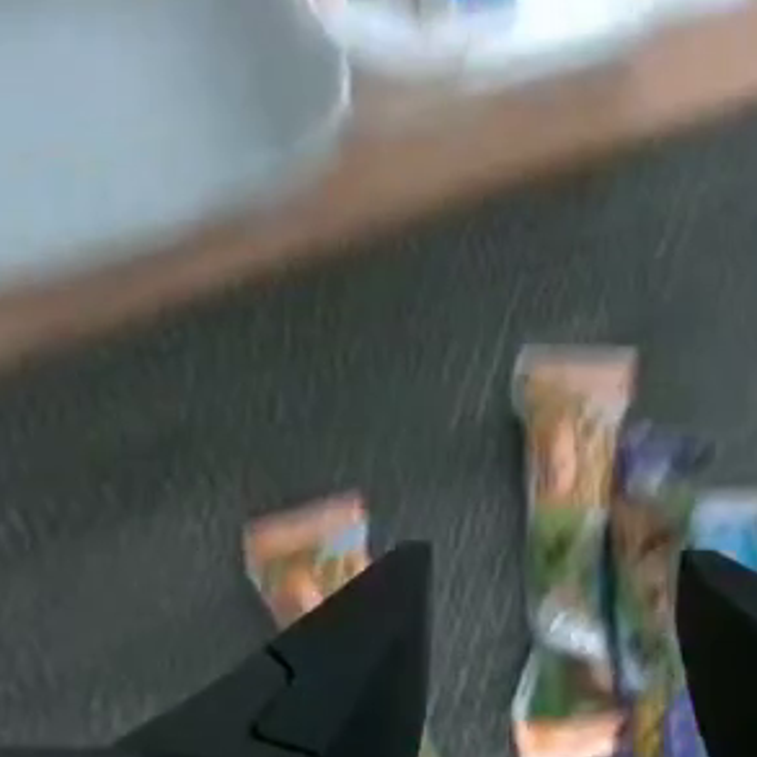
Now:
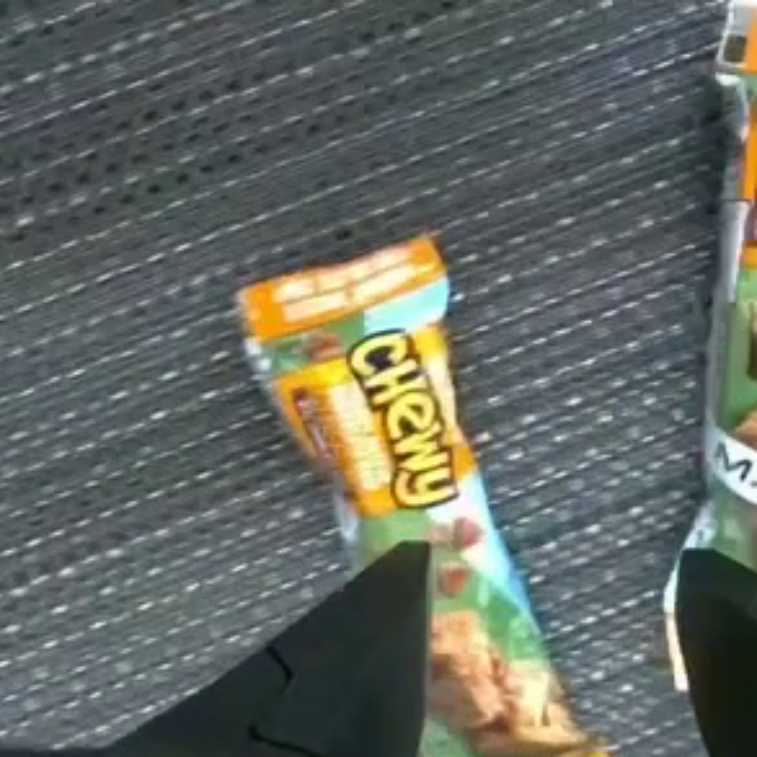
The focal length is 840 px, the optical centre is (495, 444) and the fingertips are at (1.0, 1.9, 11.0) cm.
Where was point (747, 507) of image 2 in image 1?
[558, 648]
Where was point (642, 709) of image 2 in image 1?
out of view
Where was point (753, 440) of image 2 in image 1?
[555, 602]
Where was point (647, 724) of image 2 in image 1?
out of view
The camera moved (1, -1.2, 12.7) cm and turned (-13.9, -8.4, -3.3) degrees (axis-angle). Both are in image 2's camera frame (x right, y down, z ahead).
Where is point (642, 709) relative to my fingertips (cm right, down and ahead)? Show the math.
Match in image 1: out of view, so can't triangulate
Depth by eye ≈ 22.2 cm
Right of the camera = (x - centre x) × depth / focal length = (642 - 495) × 22.2 / 840 = 3.9 cm
Down from the camera = (y - centre y) × depth / focal length = (709 - 444) × 22.2 / 840 = 7.0 cm
Offset = (right, down, depth) - fingertips = (3.9, 7.0, 22.2) - (1.0, 1.9, 11.0) = (2.9, 5.1, 11.2) cm
Between the fingers? no
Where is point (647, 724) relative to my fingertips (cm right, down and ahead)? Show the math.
Match in image 1: out of view, so can't triangulate
Depth by eye ≈ 22.4 cm
Right of the camera = (x - centre x) × depth / focal length = (647 - 495) × 22.4 / 840 = 4.1 cm
Down from the camera = (y - centre y) × depth / focal length = (724 - 444) × 22.4 / 840 = 7.5 cm
Offset = (right, down, depth) - fingertips = (4.1, 7.5, 22.4) - (1.0, 1.9, 11.0) = (3.1, 5.6, 11.4) cm
Between the fingers? no
